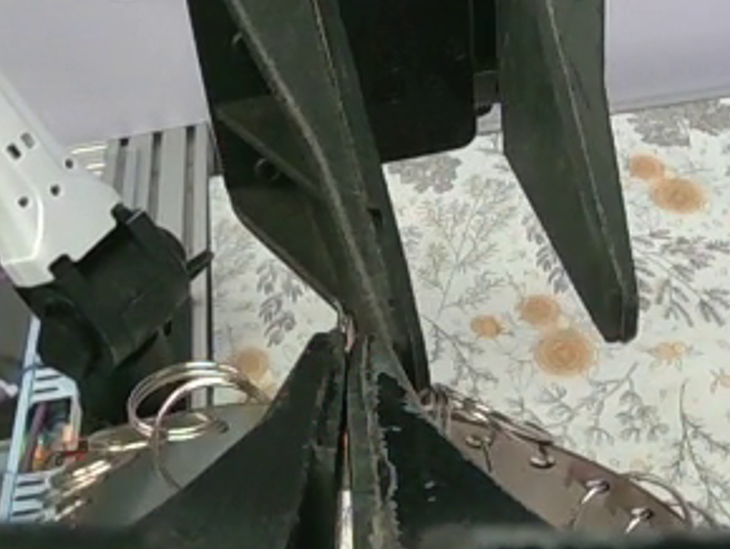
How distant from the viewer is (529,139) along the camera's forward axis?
0.197 m

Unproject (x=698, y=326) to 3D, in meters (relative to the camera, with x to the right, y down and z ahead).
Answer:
(0.222, 0.034, 0.658)

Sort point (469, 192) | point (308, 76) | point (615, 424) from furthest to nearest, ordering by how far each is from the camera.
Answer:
1. point (469, 192)
2. point (615, 424)
3. point (308, 76)

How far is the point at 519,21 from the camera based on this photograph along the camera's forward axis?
189 millimetres

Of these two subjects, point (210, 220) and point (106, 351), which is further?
point (210, 220)

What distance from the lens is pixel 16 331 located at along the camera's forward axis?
0.720 meters

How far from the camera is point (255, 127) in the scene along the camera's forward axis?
20.4 cm

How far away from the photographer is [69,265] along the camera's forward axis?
0.527 metres

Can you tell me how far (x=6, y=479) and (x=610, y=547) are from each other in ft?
2.121

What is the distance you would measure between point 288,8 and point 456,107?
0.220ft

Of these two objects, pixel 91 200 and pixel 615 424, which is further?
pixel 615 424

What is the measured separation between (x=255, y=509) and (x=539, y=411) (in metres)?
0.555

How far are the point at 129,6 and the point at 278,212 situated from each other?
639 mm

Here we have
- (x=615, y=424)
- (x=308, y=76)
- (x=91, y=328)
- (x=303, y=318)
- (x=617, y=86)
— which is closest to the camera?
(x=308, y=76)

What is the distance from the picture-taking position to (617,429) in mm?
607

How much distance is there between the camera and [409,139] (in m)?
0.228

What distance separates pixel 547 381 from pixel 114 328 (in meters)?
0.274

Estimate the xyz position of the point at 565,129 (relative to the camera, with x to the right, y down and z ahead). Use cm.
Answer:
(3.6, -2.6, 17.5)

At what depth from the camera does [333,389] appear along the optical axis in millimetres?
120

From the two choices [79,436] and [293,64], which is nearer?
[293,64]

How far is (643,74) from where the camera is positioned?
893 millimetres

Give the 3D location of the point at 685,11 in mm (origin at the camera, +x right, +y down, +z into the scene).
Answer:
(280, -230, 852)

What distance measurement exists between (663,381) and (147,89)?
0.495m
